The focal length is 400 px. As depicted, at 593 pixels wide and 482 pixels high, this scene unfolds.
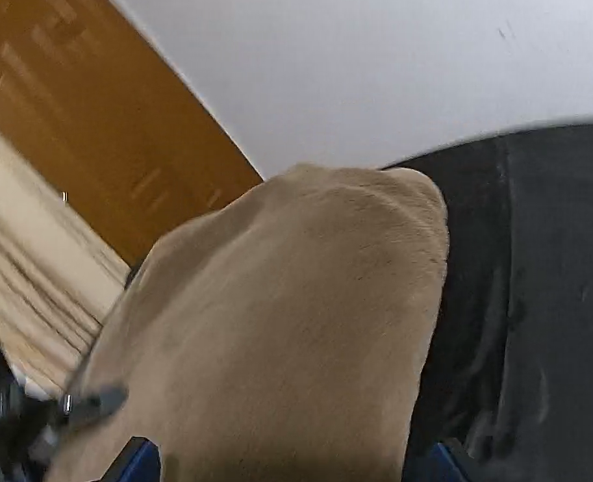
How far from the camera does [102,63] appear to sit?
1353 millimetres

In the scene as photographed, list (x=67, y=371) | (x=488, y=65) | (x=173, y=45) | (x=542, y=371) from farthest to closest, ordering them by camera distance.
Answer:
(x=173, y=45) > (x=488, y=65) > (x=67, y=371) > (x=542, y=371)

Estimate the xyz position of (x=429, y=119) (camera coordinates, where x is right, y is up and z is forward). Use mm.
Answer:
(519, 502, 1498)

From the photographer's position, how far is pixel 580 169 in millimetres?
250

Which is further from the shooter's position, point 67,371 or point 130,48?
point 130,48

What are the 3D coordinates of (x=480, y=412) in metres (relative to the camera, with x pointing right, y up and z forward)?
(0.095, -0.083, 0.175)

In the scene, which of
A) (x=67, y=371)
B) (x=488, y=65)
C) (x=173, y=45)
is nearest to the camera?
(x=67, y=371)

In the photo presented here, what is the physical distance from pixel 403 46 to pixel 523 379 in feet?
4.765

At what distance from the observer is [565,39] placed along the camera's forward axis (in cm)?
109.0

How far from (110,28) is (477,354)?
180.2 centimetres

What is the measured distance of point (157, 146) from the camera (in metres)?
1.499

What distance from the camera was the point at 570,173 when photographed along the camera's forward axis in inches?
10.00

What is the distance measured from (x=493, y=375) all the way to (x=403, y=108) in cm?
148.3

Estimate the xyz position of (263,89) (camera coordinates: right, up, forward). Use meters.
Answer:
(-0.136, 0.648, 1.619)

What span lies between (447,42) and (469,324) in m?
1.406

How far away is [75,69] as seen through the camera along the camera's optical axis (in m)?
1.246

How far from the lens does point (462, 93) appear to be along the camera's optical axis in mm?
1383

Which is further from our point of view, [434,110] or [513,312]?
[434,110]

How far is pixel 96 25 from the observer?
1.357 meters

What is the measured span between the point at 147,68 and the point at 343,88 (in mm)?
818

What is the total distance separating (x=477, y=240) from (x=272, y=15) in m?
1.457

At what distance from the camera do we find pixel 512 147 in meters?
0.314
